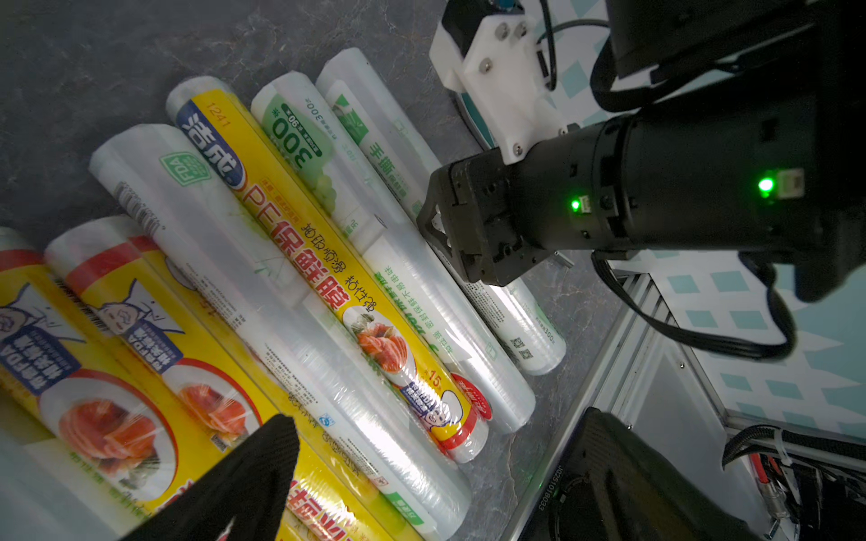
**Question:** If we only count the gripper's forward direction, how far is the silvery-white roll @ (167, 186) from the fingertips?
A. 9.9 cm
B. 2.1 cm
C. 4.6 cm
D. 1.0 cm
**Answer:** A.

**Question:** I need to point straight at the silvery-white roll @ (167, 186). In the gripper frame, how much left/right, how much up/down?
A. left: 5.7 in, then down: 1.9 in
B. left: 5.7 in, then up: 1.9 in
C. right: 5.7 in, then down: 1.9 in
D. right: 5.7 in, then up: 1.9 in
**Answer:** B.

